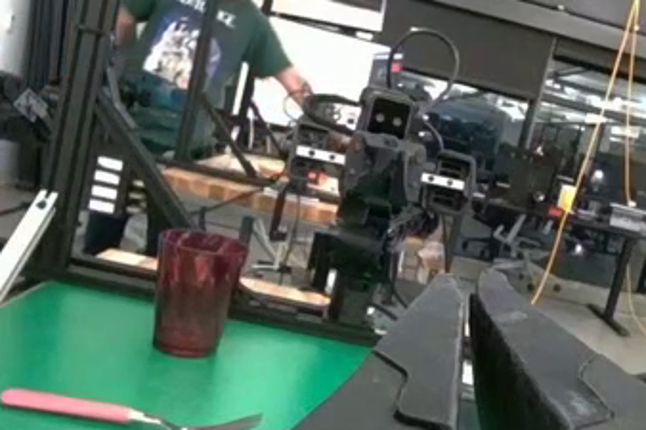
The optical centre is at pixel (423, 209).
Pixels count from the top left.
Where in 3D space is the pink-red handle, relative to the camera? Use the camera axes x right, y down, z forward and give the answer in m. (-0.306, 0.149, 0.476)
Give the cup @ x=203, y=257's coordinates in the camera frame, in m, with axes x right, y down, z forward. (-0.211, 0.050, 0.611)
